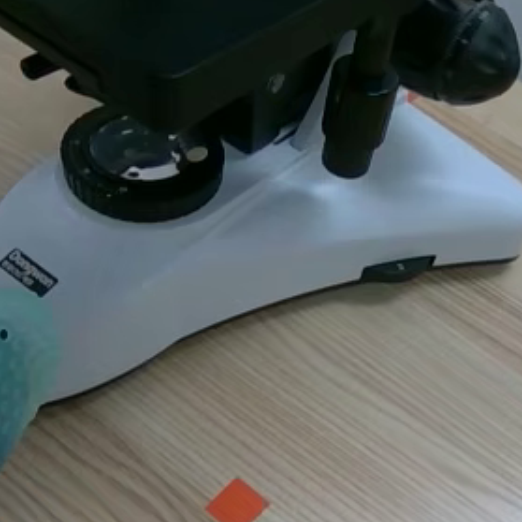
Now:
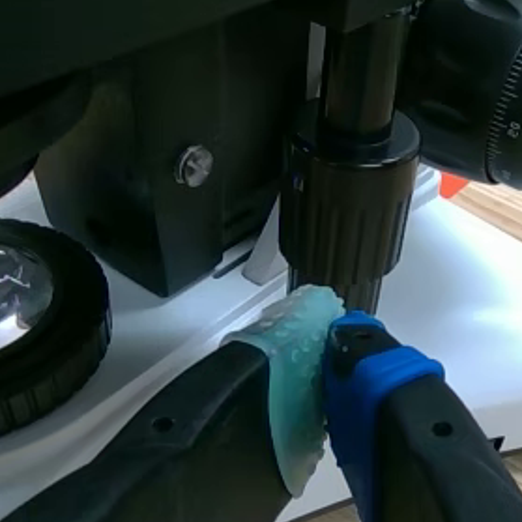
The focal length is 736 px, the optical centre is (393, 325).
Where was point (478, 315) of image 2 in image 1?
[425, 179]
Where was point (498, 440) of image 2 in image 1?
[432, 257]
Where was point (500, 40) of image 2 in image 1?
[446, 22]
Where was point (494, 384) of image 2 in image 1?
[431, 221]
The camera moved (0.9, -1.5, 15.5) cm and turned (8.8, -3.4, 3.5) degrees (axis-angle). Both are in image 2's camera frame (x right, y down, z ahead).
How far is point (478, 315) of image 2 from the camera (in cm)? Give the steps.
Same point in image 1: (425, 179)
Lens distortion: small
With the camera's turn undone = (425, 179) rotated by (-8.8, 3.4, -3.5) degrees = (463, 291)
Shift in y = 291 - 315 = -24 px
Pixels from centre = 291 - 325 = -34 px
Depth = (focal length * move down - pixels from centre * move ahead) / shift = (736 * (-1.5) - (-34) * 15.5) / (-24) = (-1104 - (-527)) / (-24) = -577 / (-24) = 24.0 cm
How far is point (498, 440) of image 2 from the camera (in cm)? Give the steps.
Same point in image 1: (432, 257)
Lens distortion: small
With the camera's turn undone = (432, 257) rotated by (-8.8, 3.4, -3.5) degrees = (475, 367)
Shift in y = 367 - 440 = -73 px
Pixels from centre = 367 - 325 = 42 px
Depth = (focal length * move down - pixels from centre * move ahead) / shift = (736 * (-1.5) - 42 * 15.5) / (-73) = (-1104 - 651) / (-73) = -1755 / (-73) = 24.0 cm
